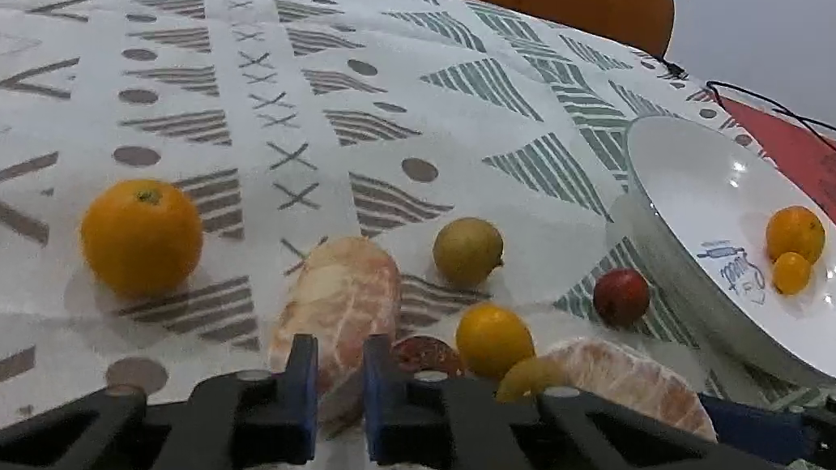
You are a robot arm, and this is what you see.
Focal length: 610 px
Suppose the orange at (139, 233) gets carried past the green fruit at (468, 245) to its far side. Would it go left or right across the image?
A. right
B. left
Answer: A
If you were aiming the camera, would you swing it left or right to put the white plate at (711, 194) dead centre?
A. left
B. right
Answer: B
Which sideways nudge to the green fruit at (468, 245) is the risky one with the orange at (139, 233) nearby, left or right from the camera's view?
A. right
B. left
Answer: B
